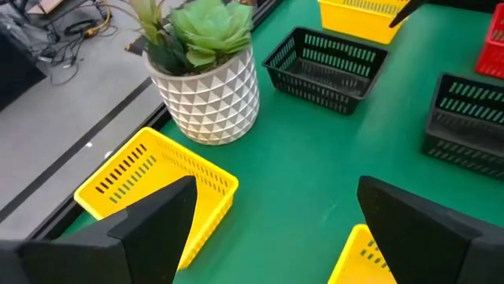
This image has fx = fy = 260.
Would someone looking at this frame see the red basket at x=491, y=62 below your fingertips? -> No.
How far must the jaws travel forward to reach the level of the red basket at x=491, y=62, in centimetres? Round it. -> 29 centimetres.
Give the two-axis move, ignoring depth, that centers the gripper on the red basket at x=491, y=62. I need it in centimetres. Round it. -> Right: 33 centimetres / up: 4 centimetres.
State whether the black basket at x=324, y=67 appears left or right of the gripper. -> Right.
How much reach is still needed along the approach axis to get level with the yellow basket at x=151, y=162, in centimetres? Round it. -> 22 centimetres.
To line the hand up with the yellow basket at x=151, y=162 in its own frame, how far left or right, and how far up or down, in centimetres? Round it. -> Left: 15 centimetres / down: 9 centimetres.
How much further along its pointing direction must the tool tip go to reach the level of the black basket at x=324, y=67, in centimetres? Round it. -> 35 centimetres.
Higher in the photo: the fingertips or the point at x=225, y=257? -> The fingertips.
